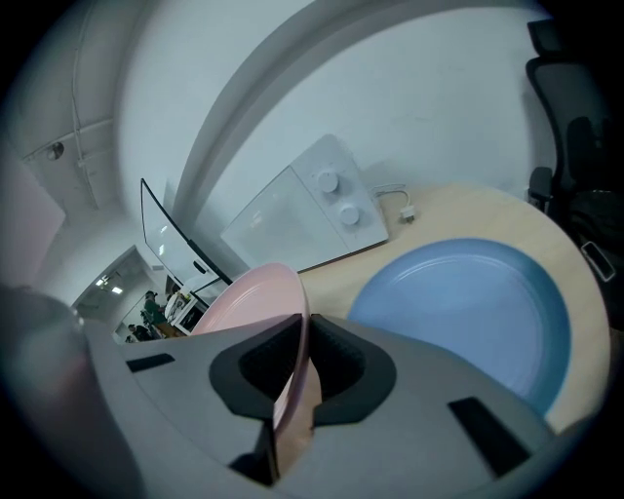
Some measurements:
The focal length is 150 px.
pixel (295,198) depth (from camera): 11.9 in
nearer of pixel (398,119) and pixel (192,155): pixel (398,119)
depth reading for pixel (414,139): 17.0 in
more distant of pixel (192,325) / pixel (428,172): pixel (192,325)
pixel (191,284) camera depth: 50.9 in
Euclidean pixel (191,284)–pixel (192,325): 74.6 in
